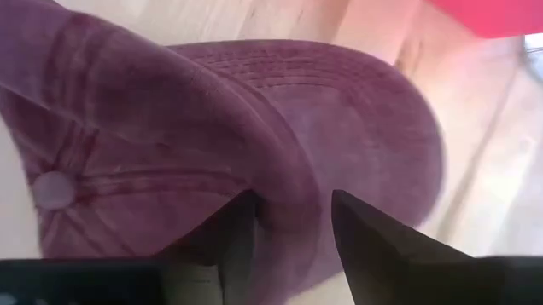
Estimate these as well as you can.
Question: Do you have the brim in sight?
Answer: yes

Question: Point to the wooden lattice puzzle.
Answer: This photo doesn't show any wooden lattice puzzle.

